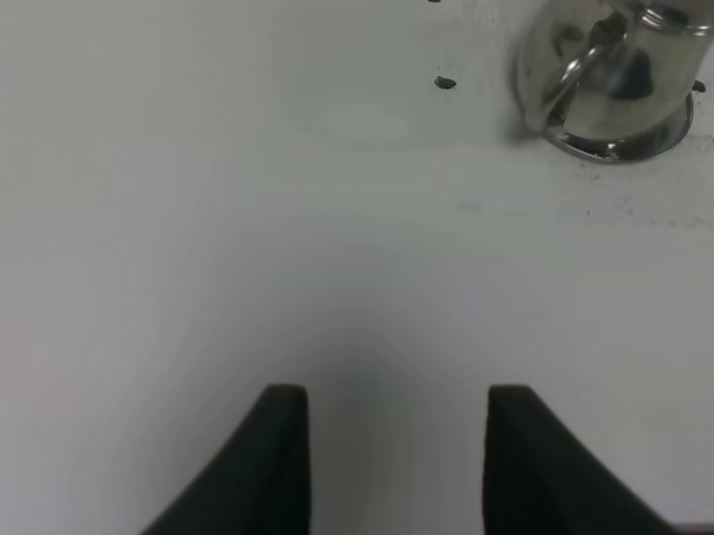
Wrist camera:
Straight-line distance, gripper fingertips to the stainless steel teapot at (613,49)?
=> 28.7 cm
